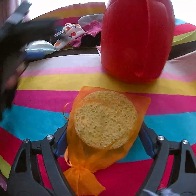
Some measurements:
<question>From where the camera sits, does the striped tabletop at pixel (44, 84) lie nearer than pixel (104, 175)?
Options: No | Yes</question>
<answer>No</answer>
<question>is pixel (88, 129) nearer to camera compared to pixel (58, 74)
Options: No | Yes</question>
<answer>Yes</answer>
<question>Could you work out the distance between pixel (38, 95) and the striped tabletop at pixel (44, 84)? Give it in centimetres.</question>
<answer>2.6 centimetres</answer>
<question>What's the length of the vector from pixel (140, 151) to pixel (58, 74)?
Options: 11.3 centimetres | 20.3 centimetres</question>
<answer>20.3 centimetres</answer>
<question>How far away does pixel (124, 103) sit from the point where this was shot?
Options: 19.6 centimetres | 39.7 centimetres | 9.7 centimetres</question>
<answer>9.7 centimetres</answer>
<question>depth from camera for pixel (38, 95)
Options: 16.1 centimetres | 32.4 centimetres | 8.0 centimetres</question>
<answer>16.1 centimetres</answer>
